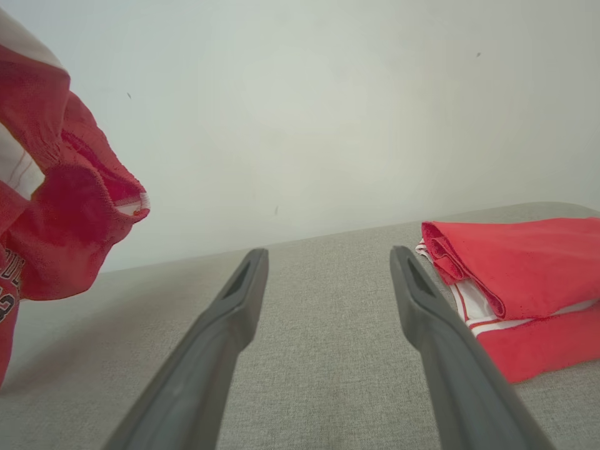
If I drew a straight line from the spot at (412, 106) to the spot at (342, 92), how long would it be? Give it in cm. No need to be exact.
12 cm
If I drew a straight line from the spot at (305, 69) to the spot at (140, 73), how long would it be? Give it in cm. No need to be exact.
27 cm
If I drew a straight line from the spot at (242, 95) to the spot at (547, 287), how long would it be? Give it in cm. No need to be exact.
50 cm
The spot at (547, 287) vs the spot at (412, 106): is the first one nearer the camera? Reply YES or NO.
YES
